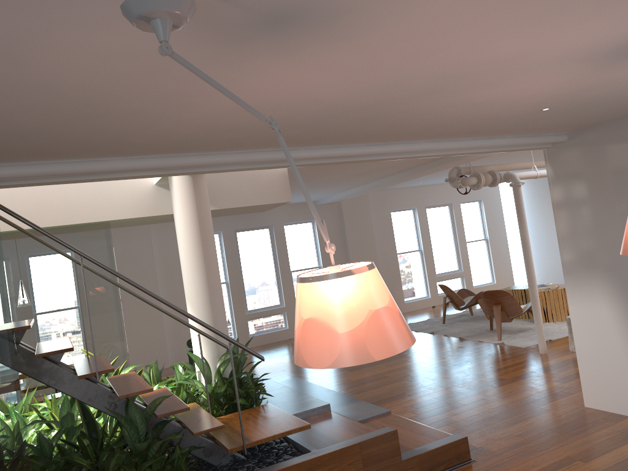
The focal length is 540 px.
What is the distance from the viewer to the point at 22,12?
128 centimetres

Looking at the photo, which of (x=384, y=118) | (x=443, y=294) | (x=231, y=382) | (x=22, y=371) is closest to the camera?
(x=384, y=118)

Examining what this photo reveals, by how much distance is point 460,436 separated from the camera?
4.06m

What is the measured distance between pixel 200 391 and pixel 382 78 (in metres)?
3.24

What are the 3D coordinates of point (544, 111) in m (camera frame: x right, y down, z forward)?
(1.47, -0.79, 3.46)

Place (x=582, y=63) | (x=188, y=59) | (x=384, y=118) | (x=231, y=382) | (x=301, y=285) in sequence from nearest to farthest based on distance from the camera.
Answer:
(x=301, y=285)
(x=188, y=59)
(x=582, y=63)
(x=384, y=118)
(x=231, y=382)

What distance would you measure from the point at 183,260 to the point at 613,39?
364 cm

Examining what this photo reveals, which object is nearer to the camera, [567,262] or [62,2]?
[62,2]

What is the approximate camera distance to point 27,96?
1834mm

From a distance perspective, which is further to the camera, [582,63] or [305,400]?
[305,400]

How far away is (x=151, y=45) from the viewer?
5.16 ft

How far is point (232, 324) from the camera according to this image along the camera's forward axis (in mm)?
10571

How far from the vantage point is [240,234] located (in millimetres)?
10823

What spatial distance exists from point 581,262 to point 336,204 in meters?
7.45

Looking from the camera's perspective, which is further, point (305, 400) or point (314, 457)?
point (305, 400)

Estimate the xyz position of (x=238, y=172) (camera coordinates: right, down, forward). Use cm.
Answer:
(-81, -67, 582)

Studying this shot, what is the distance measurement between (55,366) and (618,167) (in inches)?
166

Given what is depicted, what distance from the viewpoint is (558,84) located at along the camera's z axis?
9.20ft

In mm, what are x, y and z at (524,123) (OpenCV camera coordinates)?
(1469, -780, 3792)

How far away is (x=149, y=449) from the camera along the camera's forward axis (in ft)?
10.2

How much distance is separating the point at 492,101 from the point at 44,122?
7.25ft

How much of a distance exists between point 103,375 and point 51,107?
3165 millimetres

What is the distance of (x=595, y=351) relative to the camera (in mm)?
4565
